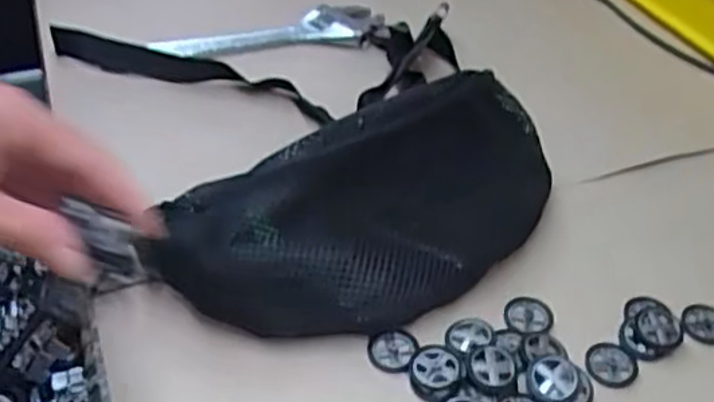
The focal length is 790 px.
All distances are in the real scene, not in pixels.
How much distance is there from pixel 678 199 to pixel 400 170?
0.678ft

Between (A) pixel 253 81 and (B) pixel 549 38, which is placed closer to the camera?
(A) pixel 253 81

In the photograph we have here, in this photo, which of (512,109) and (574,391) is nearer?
(574,391)

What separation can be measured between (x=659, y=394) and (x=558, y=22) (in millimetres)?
454

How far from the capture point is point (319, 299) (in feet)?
1.39

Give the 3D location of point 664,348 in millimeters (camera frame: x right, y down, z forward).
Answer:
(170, 82, 434)

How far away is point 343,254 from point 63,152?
15.9 centimetres

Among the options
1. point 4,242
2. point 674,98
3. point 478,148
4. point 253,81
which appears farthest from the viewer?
point 674,98

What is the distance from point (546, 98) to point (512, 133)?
0.830ft

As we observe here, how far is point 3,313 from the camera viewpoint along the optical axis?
0.53 meters

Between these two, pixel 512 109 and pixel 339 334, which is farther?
pixel 512 109

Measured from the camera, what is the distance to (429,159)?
1.555ft

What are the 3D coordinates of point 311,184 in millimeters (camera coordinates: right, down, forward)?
(-24, -9, 426)

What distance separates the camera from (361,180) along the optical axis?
44.3 centimetres

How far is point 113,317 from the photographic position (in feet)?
1.47

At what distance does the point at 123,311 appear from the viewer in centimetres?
44.9

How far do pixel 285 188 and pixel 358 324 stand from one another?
3.28 inches

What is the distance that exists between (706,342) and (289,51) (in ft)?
1.33

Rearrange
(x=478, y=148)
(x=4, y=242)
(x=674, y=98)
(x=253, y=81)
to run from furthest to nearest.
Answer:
1. (x=674, y=98)
2. (x=253, y=81)
3. (x=478, y=148)
4. (x=4, y=242)

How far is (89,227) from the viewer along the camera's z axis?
331mm

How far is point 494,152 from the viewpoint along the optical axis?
50.6 cm

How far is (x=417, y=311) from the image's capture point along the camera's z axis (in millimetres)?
441

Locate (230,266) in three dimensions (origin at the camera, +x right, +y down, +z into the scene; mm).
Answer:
(-66, 34, 418)
